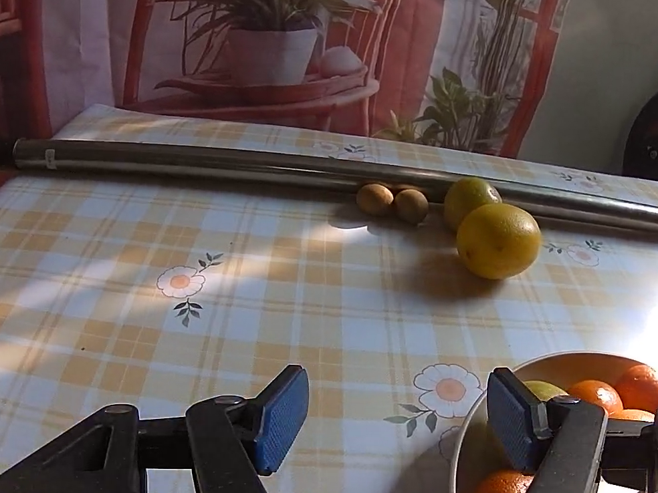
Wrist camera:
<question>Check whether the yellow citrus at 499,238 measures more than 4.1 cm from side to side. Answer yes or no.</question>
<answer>Yes.</answer>
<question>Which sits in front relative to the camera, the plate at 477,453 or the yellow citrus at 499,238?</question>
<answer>plate</answer>
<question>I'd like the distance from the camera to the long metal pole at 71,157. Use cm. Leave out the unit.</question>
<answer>36.1</answer>
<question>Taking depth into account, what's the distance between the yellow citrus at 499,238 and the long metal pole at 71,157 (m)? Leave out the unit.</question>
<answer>0.358</answer>
